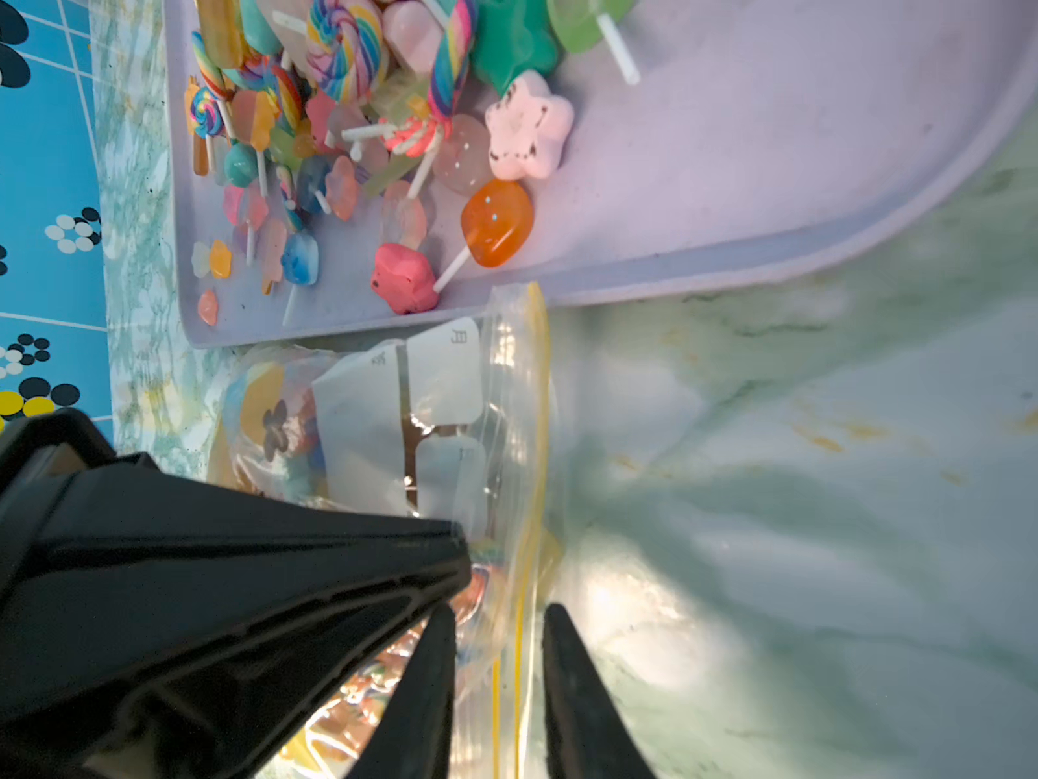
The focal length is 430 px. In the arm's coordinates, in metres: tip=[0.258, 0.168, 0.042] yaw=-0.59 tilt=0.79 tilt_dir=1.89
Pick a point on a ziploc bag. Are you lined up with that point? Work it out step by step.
Ziploc bag: at (407, 428)
Spot straight below the gripper: (569, 571)
Error right in the image ≈ -0.036 m
Error up in the image ≈ 0.039 m
Image right, in the arm's axes = (cos(yaw), sin(yaw)) = (cos(-0.59), sin(-0.59)) = (0.831, -0.556)
Image up, in the arm's axes = (-sin(yaw), cos(yaw)) = (0.556, 0.831)
Move = error right * image right + error up * image up = -0.036 * (0.831, -0.556) + 0.039 * (0.556, 0.831) = (-0.008, 0.052) m
New position = tip + move = (0.258, 0.168) + (-0.008, 0.052) = (0.250, 0.220) m
Distance to move = sqrt((-0.008)^2 + 0.052^2) = 0.053 m
Lined up (within 0.02 m)? 0.053 >= 0.02, so no
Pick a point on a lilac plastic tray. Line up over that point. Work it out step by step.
Lilac plastic tray: at (806, 123)
Spot straight below the gripper: (569, 571)
Error right in the image ≈ 0.053 m
Error up in the image ≈ 0.098 m
Image right, in the arm's axes = (cos(yaw), sin(yaw)) = (cos(-0.59), sin(-0.59)) = (0.831, -0.556)
Image up, in the arm's axes = (-sin(yaw), cos(yaw)) = (0.556, 0.831)
Move = error right * image right + error up * image up = 0.053 * (0.831, -0.556) + 0.098 * (0.556, 0.831) = (0.099, 0.052) m
New position = tip + move = (0.258, 0.168) + (0.099, 0.052) = (0.357, 0.220) m
Distance to move = sqrt(0.099^2 + 0.052^2) = 0.112 m
Lined up before the move (within 0.02 m)? 0.112 >= 0.02, so no
